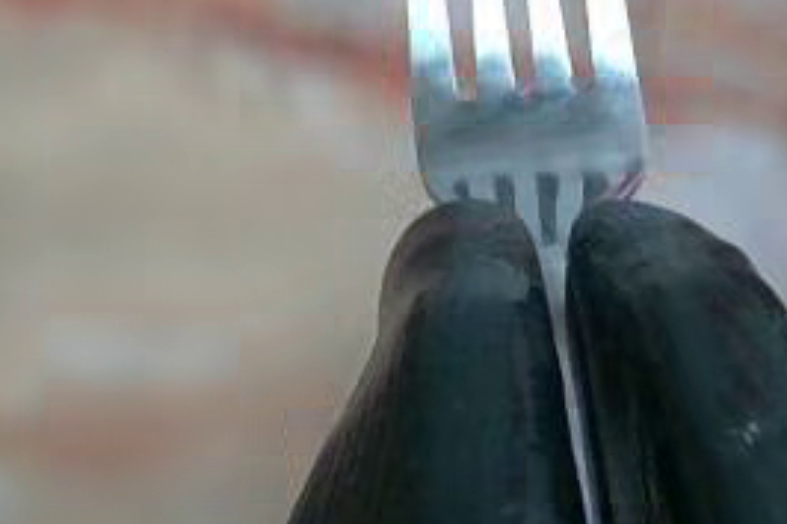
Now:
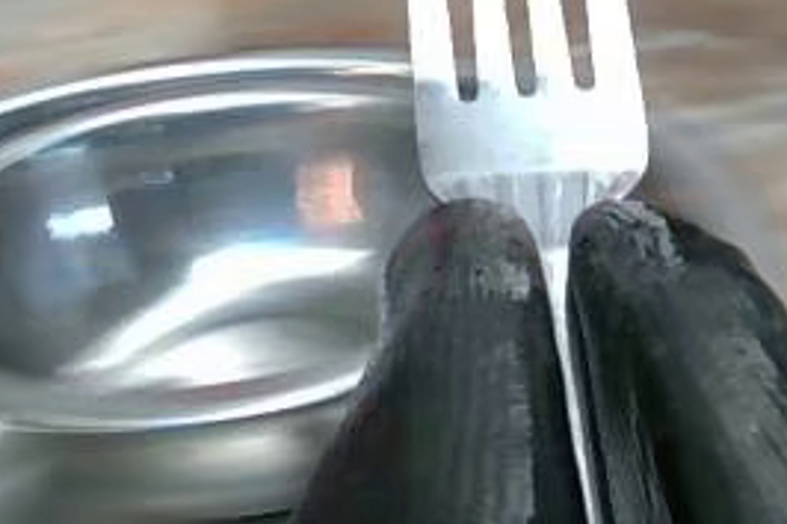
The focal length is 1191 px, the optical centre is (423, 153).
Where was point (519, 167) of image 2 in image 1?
moved
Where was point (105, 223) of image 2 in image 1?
out of view
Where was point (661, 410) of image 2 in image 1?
on the gripper
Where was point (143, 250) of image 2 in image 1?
out of view
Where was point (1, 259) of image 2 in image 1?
out of view
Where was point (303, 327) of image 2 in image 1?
out of view
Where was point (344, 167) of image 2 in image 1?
out of view
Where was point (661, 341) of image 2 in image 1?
on the gripper
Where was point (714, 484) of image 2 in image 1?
on the gripper
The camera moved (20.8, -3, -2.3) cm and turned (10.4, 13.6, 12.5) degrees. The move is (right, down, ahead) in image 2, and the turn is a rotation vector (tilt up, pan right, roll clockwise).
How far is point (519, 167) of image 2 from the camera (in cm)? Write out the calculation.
Match in image 1: it moved, so can't triangulate
Depth by eye ≈ 11.9 cm
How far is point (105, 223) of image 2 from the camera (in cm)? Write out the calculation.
Match in image 1: out of view, so can't triangulate
Depth by eye ≈ 22.4 cm
